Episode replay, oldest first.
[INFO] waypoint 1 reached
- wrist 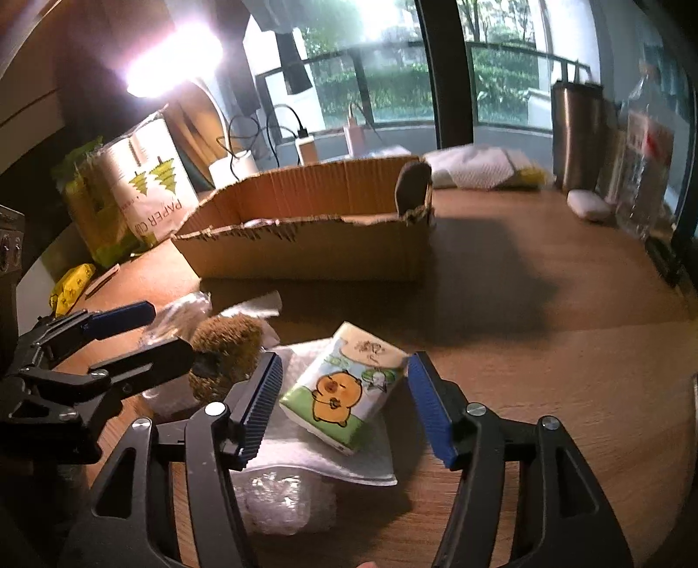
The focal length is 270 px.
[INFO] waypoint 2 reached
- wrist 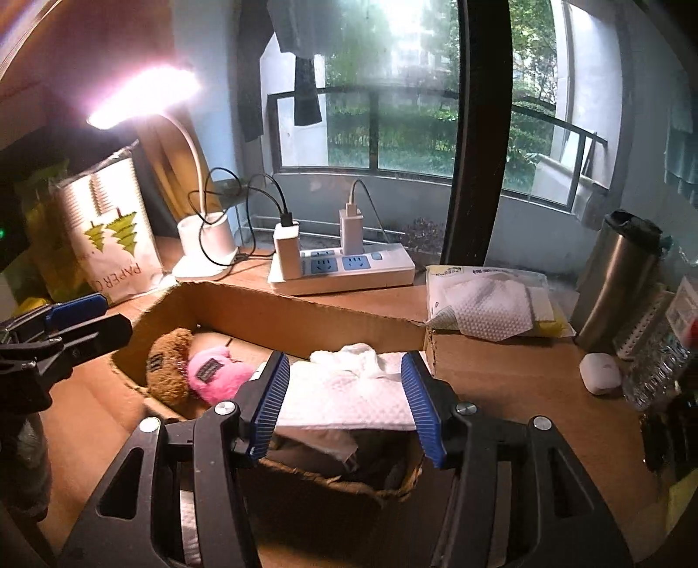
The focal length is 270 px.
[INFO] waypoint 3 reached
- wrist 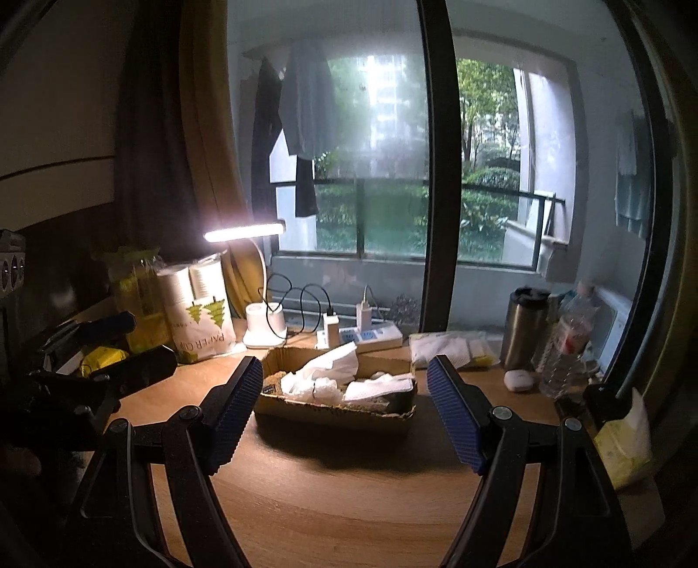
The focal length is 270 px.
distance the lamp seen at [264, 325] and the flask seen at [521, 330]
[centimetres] The straight-line distance between the lamp seen at [264, 325] and the flask seen at [521, 330] is 55.8 centimeters.
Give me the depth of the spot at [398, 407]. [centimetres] The spot at [398, 407] lies at roughly 36.0 centimeters from the camera.
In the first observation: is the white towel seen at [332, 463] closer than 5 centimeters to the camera no
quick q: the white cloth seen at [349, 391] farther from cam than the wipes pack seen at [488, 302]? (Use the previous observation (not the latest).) no
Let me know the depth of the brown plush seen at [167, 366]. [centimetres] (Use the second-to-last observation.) The picture puts the brown plush seen at [167, 366] at a depth of 19.3 centimeters.
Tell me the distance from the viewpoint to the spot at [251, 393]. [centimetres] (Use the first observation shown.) Relative to the camera, the spot at [251, 393] sits at a depth of 8.6 centimeters.
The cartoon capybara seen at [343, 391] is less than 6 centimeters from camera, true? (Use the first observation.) no
